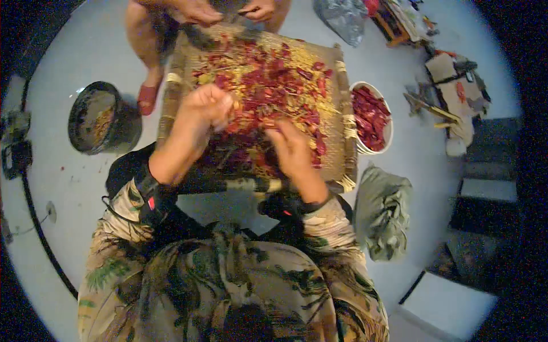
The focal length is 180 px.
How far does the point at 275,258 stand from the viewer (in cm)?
24.2

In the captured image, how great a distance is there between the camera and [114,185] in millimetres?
221

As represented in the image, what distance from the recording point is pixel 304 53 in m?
0.55

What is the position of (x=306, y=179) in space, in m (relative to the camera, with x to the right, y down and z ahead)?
(0.079, 0.018, 0.311)

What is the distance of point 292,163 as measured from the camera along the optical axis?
1.008ft

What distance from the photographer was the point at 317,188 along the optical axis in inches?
12.56

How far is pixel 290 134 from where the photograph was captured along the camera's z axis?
0.31 m

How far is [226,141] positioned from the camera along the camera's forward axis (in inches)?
16.79

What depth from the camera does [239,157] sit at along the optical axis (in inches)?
17.28

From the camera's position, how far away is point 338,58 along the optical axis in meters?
0.60
